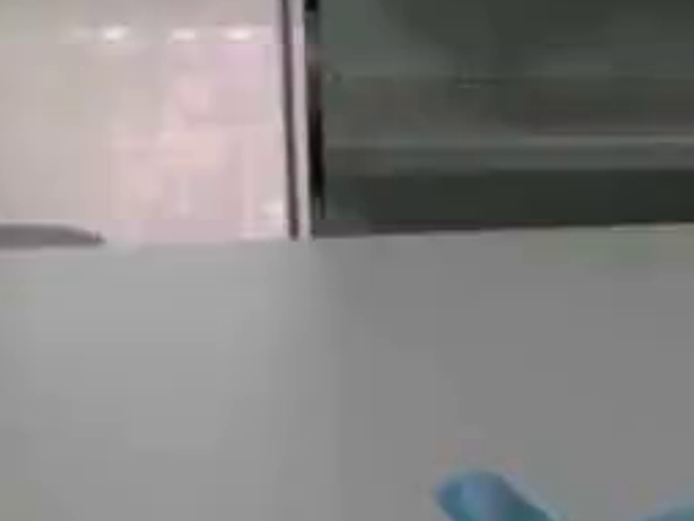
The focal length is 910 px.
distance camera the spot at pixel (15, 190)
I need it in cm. approximately 171 centimetres
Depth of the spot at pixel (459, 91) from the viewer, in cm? approximately 139 centimetres
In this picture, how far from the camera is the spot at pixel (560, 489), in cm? approximately 32 centimetres
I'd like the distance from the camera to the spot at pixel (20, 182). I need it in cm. approximately 170 centimetres
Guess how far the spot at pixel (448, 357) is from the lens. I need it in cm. approximately 43 centimetres
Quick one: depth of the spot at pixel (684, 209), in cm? approximately 155 centimetres
